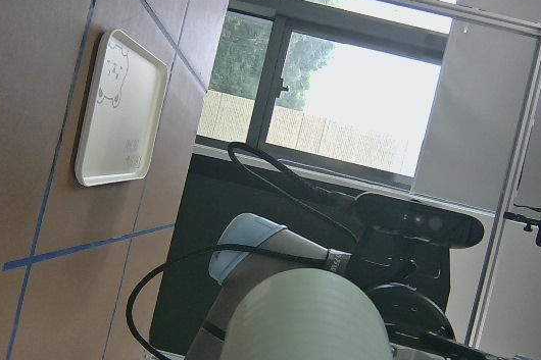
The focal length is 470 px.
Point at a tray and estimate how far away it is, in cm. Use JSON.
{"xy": [130, 76], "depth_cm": 75.5}
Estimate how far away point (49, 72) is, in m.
0.520
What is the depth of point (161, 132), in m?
1.009
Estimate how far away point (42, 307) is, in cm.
64.0
